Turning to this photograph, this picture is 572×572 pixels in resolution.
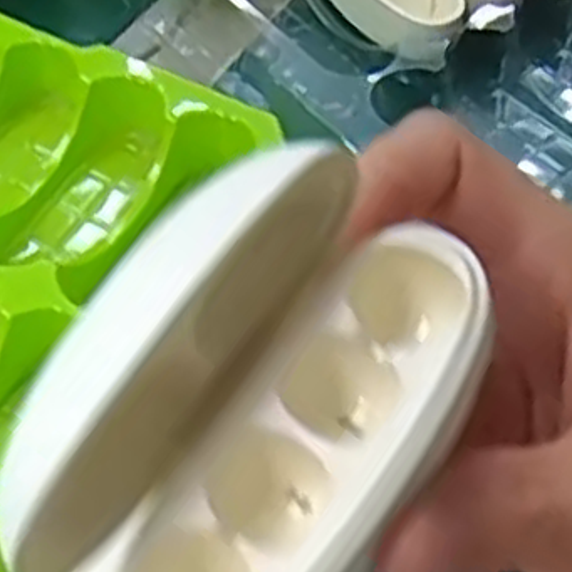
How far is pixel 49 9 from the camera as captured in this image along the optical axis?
467 mm

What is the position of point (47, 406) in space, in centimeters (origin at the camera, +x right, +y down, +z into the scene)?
(-3.0, 1.5, 14.0)

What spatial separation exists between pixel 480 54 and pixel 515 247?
0.203 m

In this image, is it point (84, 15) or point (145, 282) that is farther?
point (84, 15)

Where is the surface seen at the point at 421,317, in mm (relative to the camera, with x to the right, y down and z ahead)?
(20, 5, 160)

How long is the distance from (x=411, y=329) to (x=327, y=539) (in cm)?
3.4

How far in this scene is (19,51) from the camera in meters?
0.338

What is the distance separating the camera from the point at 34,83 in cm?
34.3

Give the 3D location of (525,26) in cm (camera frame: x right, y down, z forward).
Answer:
(8.5, -9.2, 37.7)

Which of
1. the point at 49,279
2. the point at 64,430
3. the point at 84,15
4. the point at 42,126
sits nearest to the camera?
the point at 64,430

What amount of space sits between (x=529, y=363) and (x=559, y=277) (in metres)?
0.020

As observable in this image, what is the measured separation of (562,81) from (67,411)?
26.8 cm

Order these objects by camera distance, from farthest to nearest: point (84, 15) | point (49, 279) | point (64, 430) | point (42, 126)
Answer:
point (84, 15) > point (42, 126) > point (49, 279) > point (64, 430)

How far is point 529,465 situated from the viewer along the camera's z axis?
0.534ft

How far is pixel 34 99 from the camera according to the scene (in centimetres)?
34.5

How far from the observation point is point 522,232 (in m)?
0.182

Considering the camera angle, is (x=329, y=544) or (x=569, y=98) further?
(x=569, y=98)

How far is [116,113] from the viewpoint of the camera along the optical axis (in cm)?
32.9

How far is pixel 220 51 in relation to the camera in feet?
1.203

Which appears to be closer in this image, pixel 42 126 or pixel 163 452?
pixel 163 452

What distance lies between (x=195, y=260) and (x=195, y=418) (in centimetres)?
2.2

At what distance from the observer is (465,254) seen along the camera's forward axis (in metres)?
0.152

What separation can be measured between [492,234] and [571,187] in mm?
159
